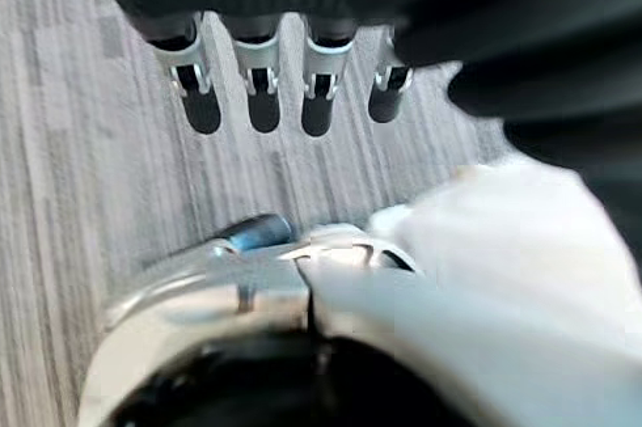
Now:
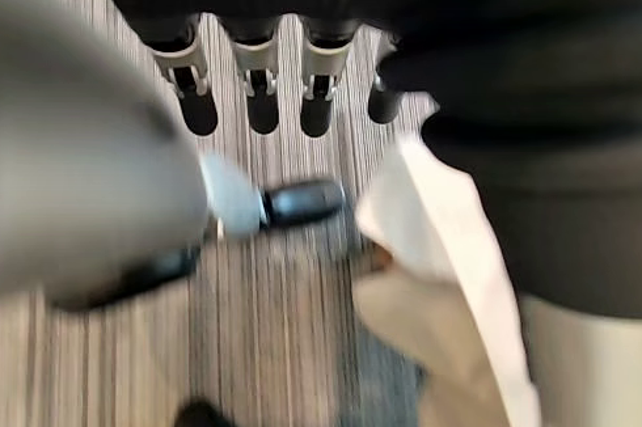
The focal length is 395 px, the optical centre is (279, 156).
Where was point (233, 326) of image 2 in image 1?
hidden
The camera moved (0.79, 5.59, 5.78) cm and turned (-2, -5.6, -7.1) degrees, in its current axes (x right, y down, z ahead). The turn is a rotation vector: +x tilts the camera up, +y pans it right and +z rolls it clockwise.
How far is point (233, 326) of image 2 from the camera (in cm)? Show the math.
In image 1: hidden, so can't triangulate
Depth ≈ 58.8 cm
